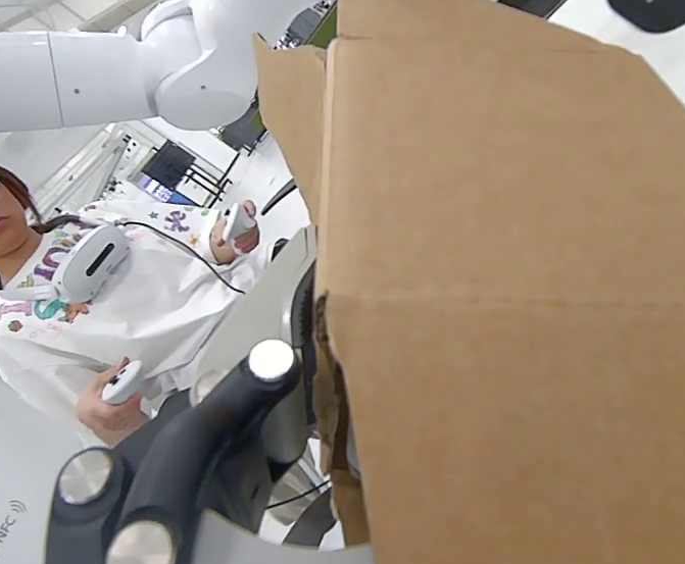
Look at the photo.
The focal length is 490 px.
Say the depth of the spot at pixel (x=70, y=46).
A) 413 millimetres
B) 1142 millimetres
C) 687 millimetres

A)

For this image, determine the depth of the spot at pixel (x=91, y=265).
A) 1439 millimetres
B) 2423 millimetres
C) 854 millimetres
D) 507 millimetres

C)

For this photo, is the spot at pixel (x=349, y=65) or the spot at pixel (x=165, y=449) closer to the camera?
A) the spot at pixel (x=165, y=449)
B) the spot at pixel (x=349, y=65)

A)

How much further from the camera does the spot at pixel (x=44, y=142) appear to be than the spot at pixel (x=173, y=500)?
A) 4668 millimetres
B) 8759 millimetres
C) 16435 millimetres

A)

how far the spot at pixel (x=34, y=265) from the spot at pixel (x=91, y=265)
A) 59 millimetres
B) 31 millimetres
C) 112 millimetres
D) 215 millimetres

C)

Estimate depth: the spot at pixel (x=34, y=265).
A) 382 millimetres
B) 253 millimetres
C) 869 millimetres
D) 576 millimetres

C)

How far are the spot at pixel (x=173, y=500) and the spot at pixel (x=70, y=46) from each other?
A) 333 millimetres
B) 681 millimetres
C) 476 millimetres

C)

